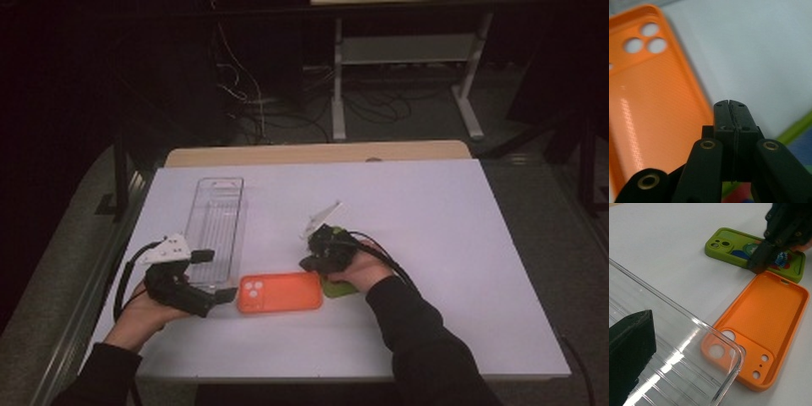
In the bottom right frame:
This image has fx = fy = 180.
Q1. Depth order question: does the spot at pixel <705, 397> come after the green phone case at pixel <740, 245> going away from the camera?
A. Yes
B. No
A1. B

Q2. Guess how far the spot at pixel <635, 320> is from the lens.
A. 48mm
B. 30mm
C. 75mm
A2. C

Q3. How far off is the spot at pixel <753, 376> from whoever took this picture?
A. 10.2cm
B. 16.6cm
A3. B

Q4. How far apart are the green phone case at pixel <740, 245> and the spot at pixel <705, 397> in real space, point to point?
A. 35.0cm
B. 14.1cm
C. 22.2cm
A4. C

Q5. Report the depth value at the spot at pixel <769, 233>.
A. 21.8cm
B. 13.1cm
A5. A

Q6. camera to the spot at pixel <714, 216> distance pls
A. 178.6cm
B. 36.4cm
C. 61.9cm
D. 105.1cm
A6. B

